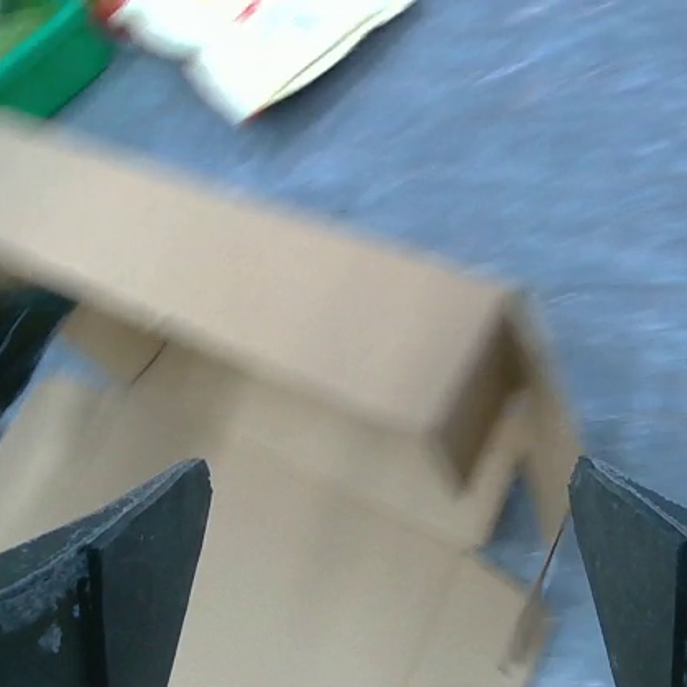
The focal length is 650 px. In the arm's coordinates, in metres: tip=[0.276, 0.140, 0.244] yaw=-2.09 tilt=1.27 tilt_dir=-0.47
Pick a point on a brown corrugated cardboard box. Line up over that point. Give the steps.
Brown corrugated cardboard box: pixel (364, 395)
Spot straight below the gripper: (457, 578)
Gap right in the picture ~ -0.015 m
Gap up in the picture ~ 0.038 m
Picture right, in the arm's axes = (cos(yaw), sin(yaw)) = (cos(-2.09), sin(-2.09)) = (-0.496, -0.868)
Picture up, in the arm's axes = (-sin(yaw), cos(yaw)) = (0.868, -0.496)
Move = gap right * picture right + gap up * picture up = -0.015 * (-0.496, -0.868) + 0.038 * (0.868, -0.496) = (0.040, -0.006) m
Target = tip + move = (0.276, 0.140) + (0.040, -0.006) = (0.316, 0.134) m
Length of the move = sqrt(0.040**2 + (-0.006)**2) = 0.040 m
Already lined up (within 0.02 m)? 0.040 >= 0.02, so no
